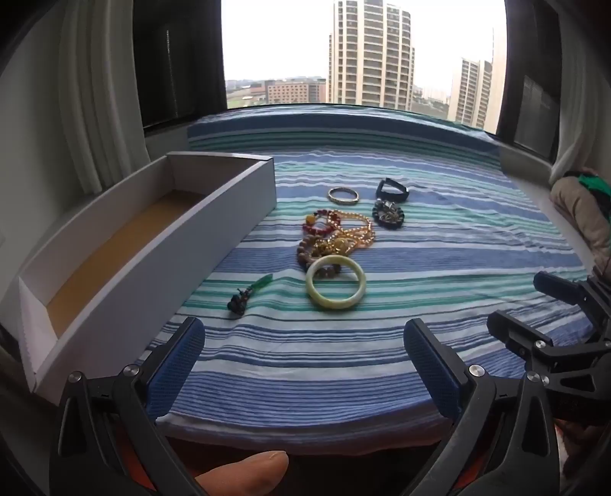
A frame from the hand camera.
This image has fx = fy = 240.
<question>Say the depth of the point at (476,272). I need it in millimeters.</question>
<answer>314 mm</answer>
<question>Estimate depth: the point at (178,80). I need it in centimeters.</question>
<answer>63.8 cm</answer>
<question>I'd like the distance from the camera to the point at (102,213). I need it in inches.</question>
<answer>13.4 in</answer>
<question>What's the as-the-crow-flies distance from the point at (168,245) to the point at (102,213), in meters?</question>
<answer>0.278 m</answer>
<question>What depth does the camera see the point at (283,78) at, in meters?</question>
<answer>0.714 m</answer>
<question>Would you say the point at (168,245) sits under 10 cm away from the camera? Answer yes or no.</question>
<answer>no</answer>
